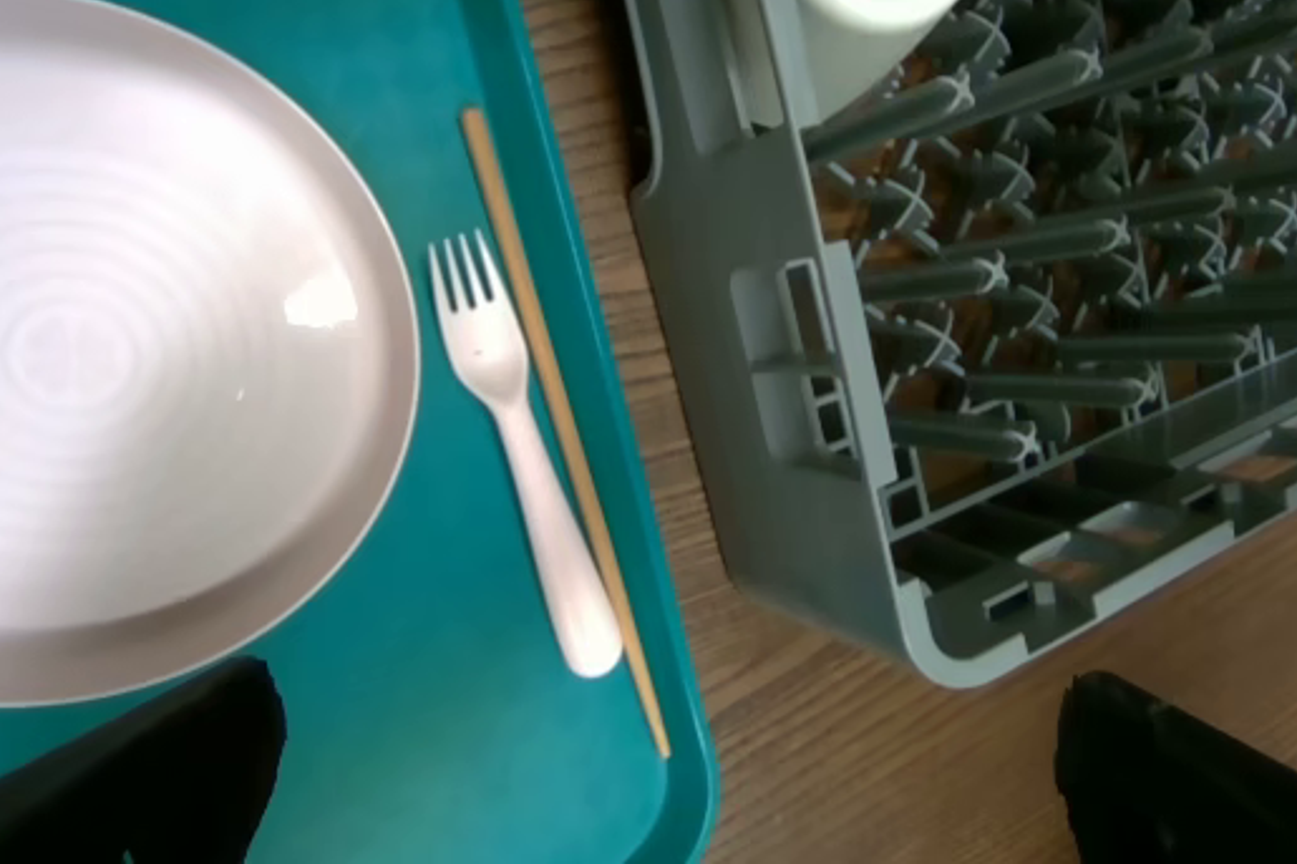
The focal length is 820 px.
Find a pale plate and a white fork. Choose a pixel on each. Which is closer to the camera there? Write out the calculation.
Pale plate: pixel (142, 326), depth ≈ 23.1 cm
White fork: pixel (482, 333), depth ≈ 26.6 cm
Compare the depths: 23.1 < 26.6
Closer: pale plate
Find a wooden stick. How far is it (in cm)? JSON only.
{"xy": [477, 129], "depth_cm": 26.1}
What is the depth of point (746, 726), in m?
0.33
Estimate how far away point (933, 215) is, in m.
0.33
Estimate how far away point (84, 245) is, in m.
0.23
